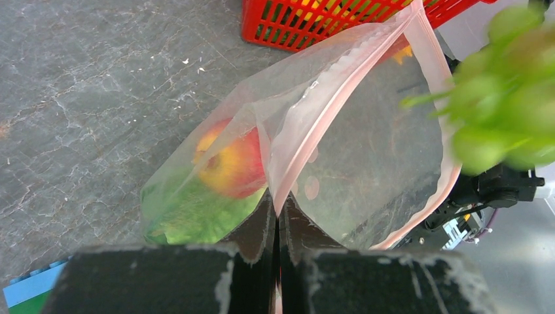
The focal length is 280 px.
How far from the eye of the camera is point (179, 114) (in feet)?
1.296

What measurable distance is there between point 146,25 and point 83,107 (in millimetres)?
154

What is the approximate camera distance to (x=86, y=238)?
1.044 ft

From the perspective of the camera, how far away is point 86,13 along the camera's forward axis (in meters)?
0.386

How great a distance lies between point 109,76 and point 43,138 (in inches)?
4.32

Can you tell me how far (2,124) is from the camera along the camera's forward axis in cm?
31.9

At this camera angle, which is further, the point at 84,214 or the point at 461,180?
the point at 461,180

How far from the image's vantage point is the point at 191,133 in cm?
38.7

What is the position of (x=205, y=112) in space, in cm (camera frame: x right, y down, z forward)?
(-11.1, -6.5, 41.0)

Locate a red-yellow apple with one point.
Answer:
[230, 163]

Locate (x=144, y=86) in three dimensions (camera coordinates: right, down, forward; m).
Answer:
(-0.189, -0.099, 0.389)

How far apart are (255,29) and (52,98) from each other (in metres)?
0.283

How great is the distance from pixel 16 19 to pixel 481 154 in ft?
1.666

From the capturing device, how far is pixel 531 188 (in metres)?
0.400

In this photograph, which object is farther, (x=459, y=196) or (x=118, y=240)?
(x=459, y=196)

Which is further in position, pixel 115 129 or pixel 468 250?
pixel 468 250

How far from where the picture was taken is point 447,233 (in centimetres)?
51.1

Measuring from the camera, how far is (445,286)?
31 mm
